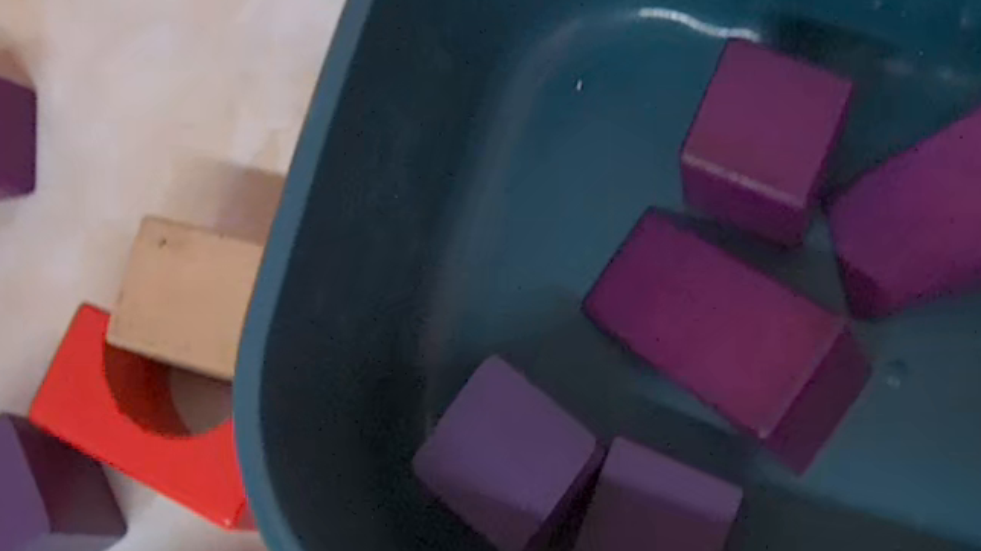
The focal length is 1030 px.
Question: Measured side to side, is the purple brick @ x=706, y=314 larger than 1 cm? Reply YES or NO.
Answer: YES

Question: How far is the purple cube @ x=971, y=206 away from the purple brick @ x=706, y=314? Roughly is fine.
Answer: About 6 cm

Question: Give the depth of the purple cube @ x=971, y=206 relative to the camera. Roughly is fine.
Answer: About 21 cm

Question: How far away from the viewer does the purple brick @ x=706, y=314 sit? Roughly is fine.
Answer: About 23 cm

